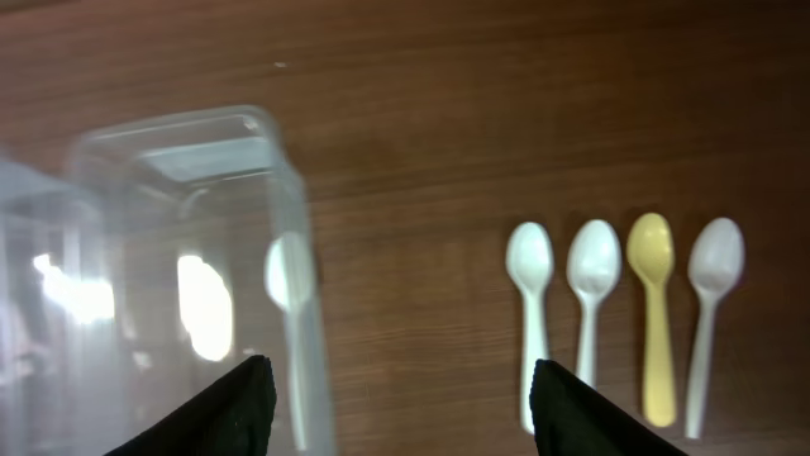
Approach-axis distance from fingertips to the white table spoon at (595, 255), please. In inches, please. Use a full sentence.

The remaining forward travel before the fingers are even with the white table spoon at (595, 255) is 8.2in.

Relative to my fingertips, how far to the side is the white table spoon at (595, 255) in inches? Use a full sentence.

The off-center distance of the white table spoon at (595, 255) from the gripper centerline is 5.8in to the right.

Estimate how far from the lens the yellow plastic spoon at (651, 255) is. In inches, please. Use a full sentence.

From where the picture was taken, the yellow plastic spoon at (651, 255) is about 12.5in away.

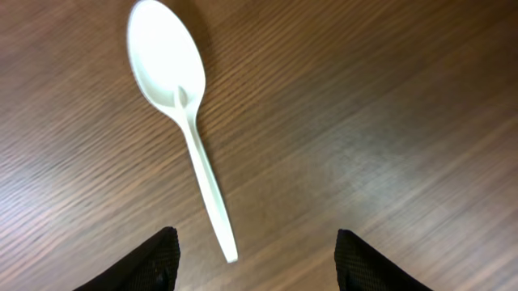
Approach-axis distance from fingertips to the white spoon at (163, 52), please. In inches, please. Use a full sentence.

The remaining forward travel before the fingers are even with the white spoon at (163, 52) is 3.1in.

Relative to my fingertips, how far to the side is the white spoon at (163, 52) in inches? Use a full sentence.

The off-center distance of the white spoon at (163, 52) from the gripper centerline is 2.0in to the left.

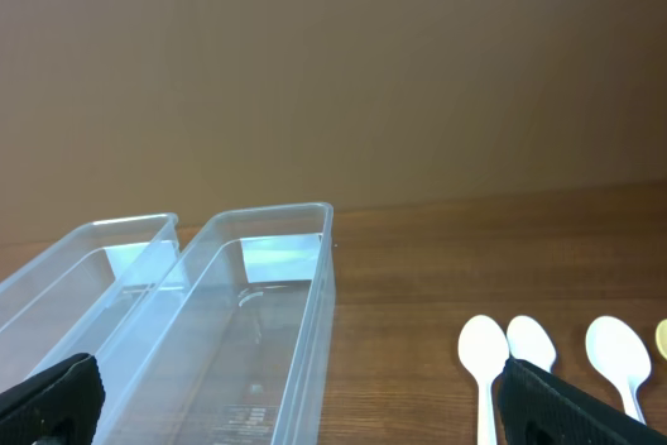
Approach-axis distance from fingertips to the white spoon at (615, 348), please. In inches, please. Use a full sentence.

The remaining forward travel before the fingers are even with the white spoon at (615, 348) is 6.6in.

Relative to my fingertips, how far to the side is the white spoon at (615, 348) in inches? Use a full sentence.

The off-center distance of the white spoon at (615, 348) from the gripper centerline is 9.2in to the right.

